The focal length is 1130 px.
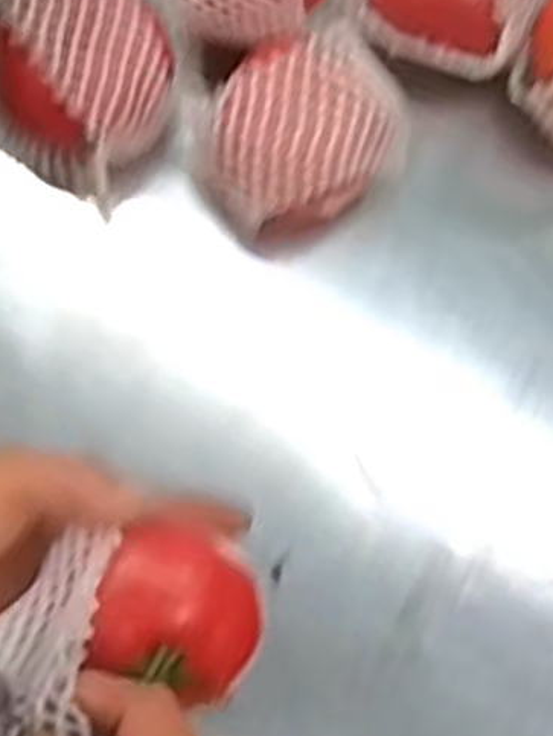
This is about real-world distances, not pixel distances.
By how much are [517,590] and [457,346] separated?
0.118 meters

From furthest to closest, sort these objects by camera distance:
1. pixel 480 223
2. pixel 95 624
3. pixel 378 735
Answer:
pixel 480 223
pixel 378 735
pixel 95 624

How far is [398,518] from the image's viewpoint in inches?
20.60

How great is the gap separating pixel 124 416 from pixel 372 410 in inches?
4.61

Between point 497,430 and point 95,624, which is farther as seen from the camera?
point 497,430

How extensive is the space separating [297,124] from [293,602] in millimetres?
214

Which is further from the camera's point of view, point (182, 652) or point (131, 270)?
point (131, 270)

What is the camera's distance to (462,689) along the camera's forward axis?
0.516 meters

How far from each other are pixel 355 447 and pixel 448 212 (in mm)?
135

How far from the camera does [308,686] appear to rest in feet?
1.652

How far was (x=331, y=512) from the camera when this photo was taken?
52.1cm

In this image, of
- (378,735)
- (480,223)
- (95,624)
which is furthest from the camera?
(480,223)

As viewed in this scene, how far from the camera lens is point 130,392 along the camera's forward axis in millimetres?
533

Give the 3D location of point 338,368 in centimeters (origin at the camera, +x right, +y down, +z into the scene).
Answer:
(3.0, 0.0, 54.7)

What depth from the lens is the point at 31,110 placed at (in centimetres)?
50.9

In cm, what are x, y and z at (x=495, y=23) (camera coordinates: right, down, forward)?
(10.2, -16.0, 52.3)

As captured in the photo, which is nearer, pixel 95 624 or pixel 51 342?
pixel 95 624

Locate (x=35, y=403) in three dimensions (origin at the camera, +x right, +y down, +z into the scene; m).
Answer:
(-0.112, 0.016, 0.526)

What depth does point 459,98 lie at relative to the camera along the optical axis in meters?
0.587

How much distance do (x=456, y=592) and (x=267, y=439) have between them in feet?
0.363

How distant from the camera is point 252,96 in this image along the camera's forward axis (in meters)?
0.502

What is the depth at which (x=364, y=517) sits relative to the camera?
522 mm

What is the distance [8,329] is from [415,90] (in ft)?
0.795
